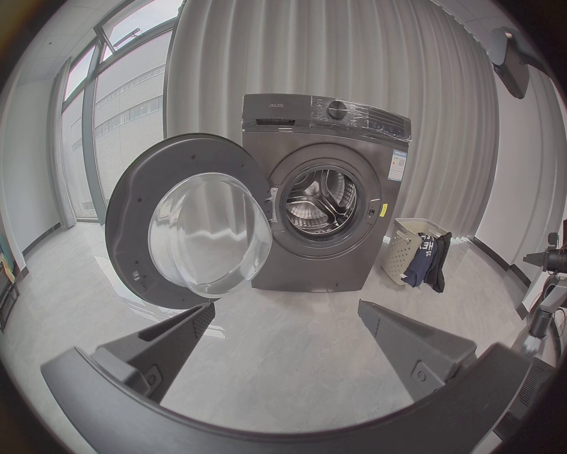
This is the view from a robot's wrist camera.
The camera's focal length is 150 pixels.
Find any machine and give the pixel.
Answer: (327, 195)
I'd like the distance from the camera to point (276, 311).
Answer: about 661 mm
